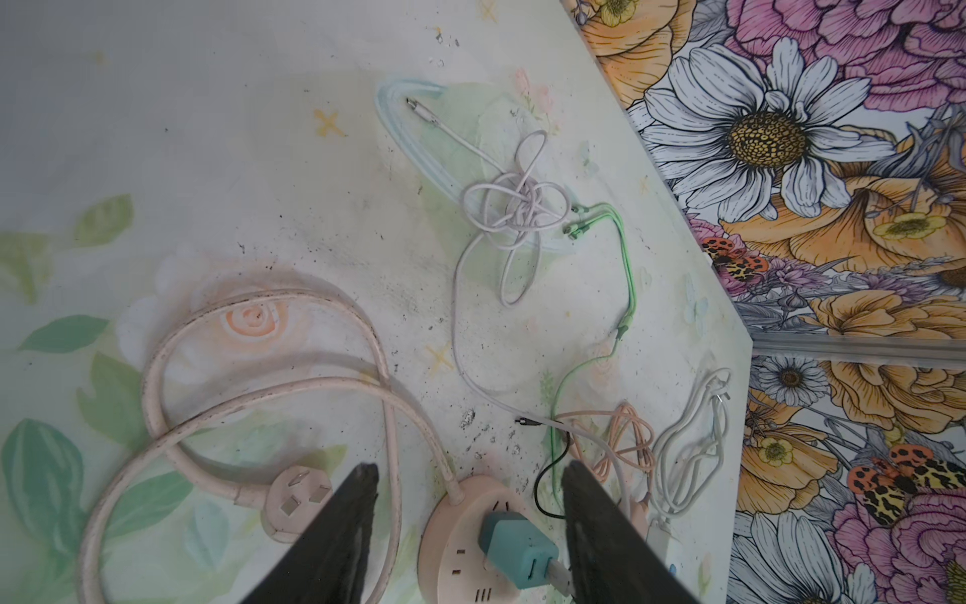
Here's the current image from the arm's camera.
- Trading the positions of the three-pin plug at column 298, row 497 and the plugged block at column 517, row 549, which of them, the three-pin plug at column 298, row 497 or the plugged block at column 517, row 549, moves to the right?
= the three-pin plug
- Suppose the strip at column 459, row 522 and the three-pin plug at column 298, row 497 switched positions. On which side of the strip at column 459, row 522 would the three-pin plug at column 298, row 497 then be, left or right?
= right
